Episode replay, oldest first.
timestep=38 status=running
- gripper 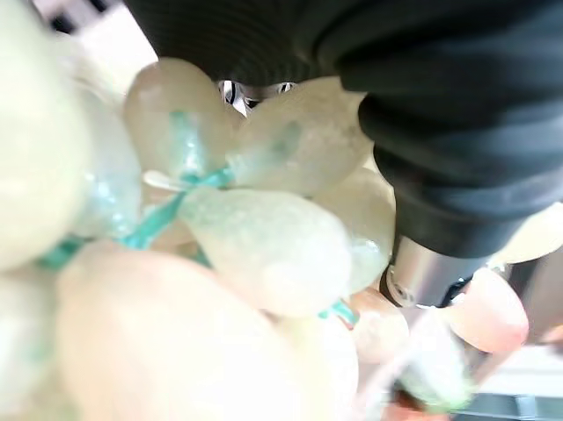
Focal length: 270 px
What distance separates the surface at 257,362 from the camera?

3.4 in

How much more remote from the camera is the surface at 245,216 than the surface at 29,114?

1.0 in

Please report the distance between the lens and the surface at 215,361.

3.2 in

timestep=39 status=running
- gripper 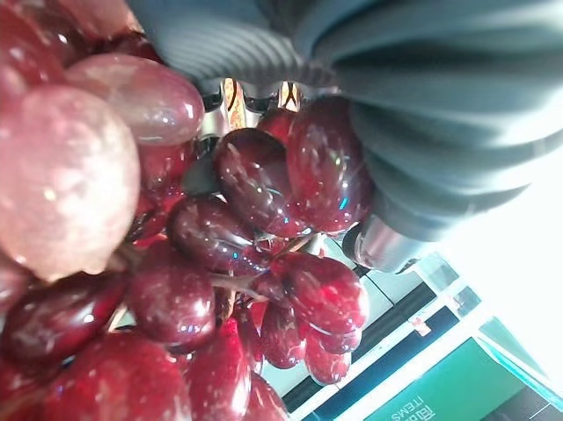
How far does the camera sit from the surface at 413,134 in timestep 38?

2.2 in

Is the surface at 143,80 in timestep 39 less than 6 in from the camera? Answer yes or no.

yes

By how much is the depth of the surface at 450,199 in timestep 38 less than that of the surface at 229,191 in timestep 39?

0.9 in

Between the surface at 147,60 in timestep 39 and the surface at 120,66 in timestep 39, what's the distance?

0.3 in

